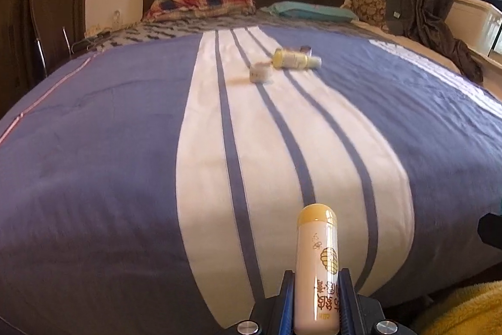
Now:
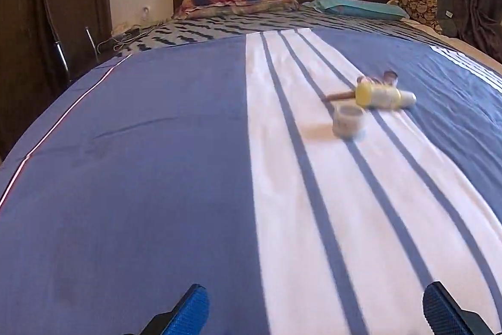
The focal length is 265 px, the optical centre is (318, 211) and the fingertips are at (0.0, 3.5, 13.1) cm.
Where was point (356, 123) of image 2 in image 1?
[265, 73]
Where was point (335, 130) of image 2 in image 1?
[251, 79]
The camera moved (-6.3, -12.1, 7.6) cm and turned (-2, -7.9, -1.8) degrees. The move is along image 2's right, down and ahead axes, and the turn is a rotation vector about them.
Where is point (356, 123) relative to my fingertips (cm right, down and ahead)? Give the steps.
In image 1: (265, 73)
Lens distortion: too large to triangulate
Depth ≈ 25.8 cm
Right of the camera ≈ 3.9 cm
Down from the camera ≈ -9.0 cm
From the fingertips = (right, down, depth) - fingertips = (3.9, -9.0, 25.8) - (0.0, 3.5, 13.1) = (3.9, -12.5, 12.7) cm
If I closed now, would that point be between the fingertips? no
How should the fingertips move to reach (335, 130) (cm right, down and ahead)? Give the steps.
In image 1: (251, 79)
Lens distortion: too large to triangulate
Depth ≈ 27.0 cm
Right of the camera ≈ 1.8 cm
Down from the camera ≈ -8.6 cm
From the fingertips = (right, down, depth) - fingertips = (1.8, -8.6, 27.0) - (0.0, 3.5, 13.1) = (1.8, -12.1, 13.9) cm
If I closed now, would that point be between the fingertips? no
